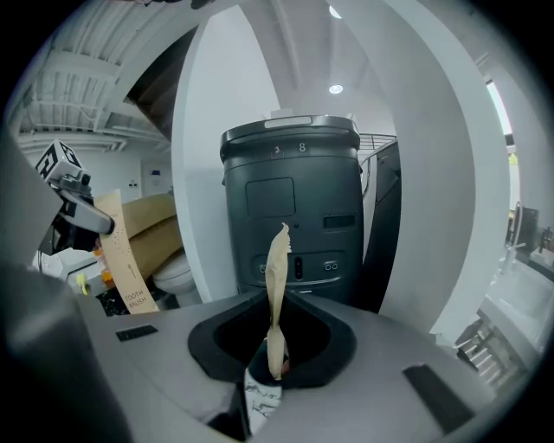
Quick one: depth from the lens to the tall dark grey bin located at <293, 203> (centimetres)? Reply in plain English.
The tall dark grey bin located at <293, 203> is at a depth of 41.5 centimetres.
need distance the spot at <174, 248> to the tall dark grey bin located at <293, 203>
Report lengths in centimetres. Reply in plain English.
Measured point to point, the spot at <174, 248> and the tall dark grey bin located at <293, 203> are 83.6 centimetres apart.
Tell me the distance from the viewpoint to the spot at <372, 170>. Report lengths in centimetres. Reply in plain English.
Relative to the camera, the spot at <372, 170> sits at a depth of 63.9 centimetres.
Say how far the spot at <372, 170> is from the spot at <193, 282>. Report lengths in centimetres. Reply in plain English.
The spot at <193, 282> lies at a distance from the spot at <372, 170> of about 133.7 centimetres.
